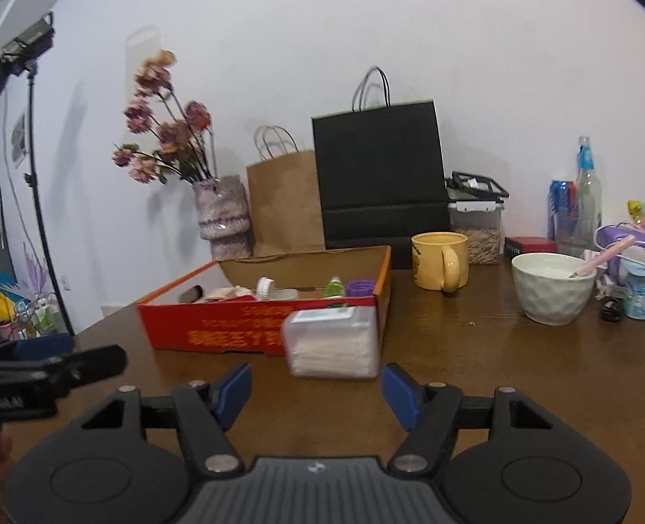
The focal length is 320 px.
Query: depth from camera for the yellow mug at pixel <440, 260>
A) 82.7 cm
B) 46.5 cm
C) 26.2 cm
Result: B)
Query: What is the depth value of point <509, 404>?
A) 3.5 cm
B) 7.2 cm
C) 5.0 cm
Result: B)
Query: Is the distance from the camera to the black paper bag at pixel <380, 176> greater than the distance to the green tube at pixel <335, 287>?
A) Yes
B) No
Result: A)
Query: Which of the two, the red cardboard box at pixel <213, 327> or the brown paper bag at pixel <285, 202>, is further from the camera?
A) the brown paper bag
B) the red cardboard box
Result: A)
Query: Relative to point <116, 446>, how far back does point <580, 241> sit?
A) 28.7 cm
B) 40.9 cm
Result: B)
Query: depth from camera for point <160, 364>
A) 36.1 cm
B) 75.7 cm
C) 158.7 cm
D) 332.6 cm
Result: A)
Query: What's the camera's distance to point <522, 86>?
A) 75.3 cm
B) 52.8 cm
Result: B)
